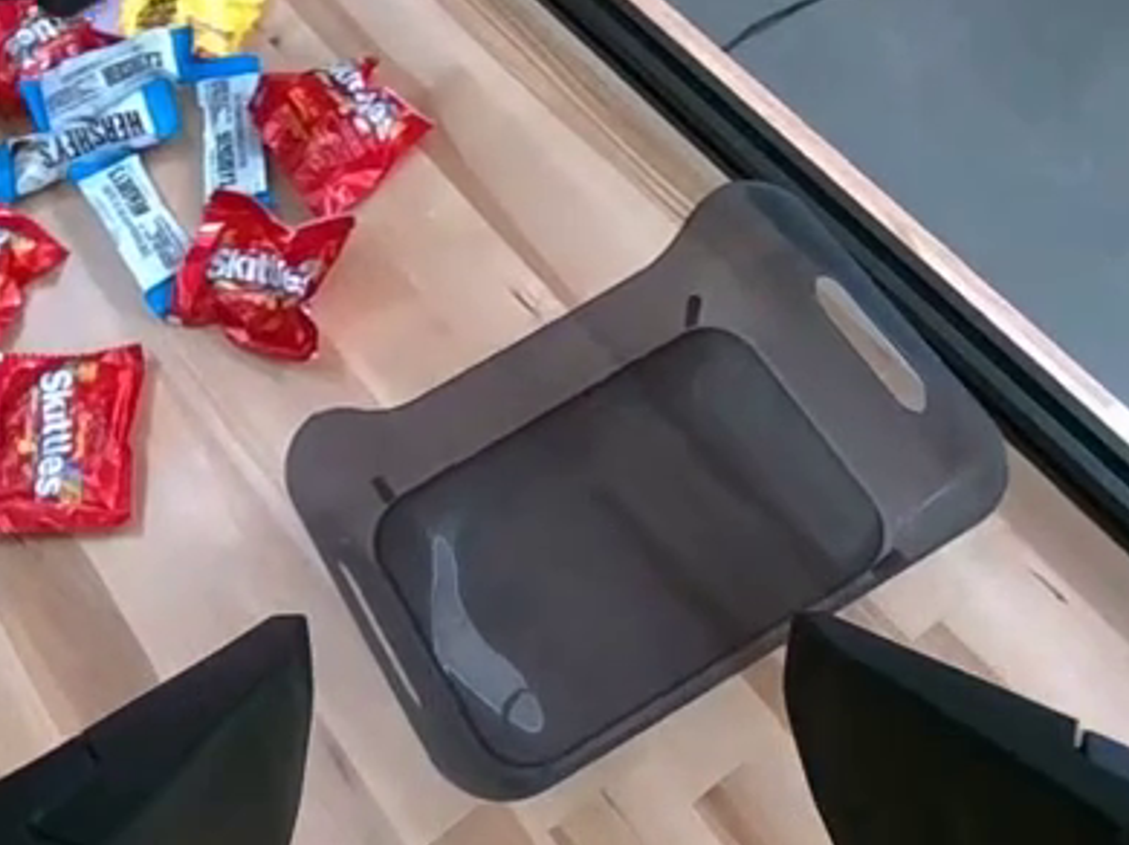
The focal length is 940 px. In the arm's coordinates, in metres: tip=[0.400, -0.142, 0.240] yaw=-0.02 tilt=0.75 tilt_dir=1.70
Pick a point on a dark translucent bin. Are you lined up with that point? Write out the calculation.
Dark translucent bin: at (647, 536)
Spot straight below the gripper: (594, 796)
Offset right in the image ≈ 0.025 m
Offset up in the image ≈ 0.096 m
Image right, in the arm's axes = (cos(yaw), sin(yaw)) = (cos(-0.02), sin(-0.02)) = (1.000, -0.020)
Image up, in the arm's axes = (-sin(yaw), cos(yaw)) = (0.020, 1.000)
Move = offset right · image right + offset up · image up = 0.025 · (1.000, -0.020) + 0.096 · (0.020, 1.000) = (0.027, 0.096) m
New position = tip + move = (0.400, -0.142) + (0.027, 0.096) = (0.427, -0.046) m
Length of the move = √(0.027² + 0.096²) = 0.100 m
Lined up (within 0.02 m)? 0.100 ≥ 0.02, so no
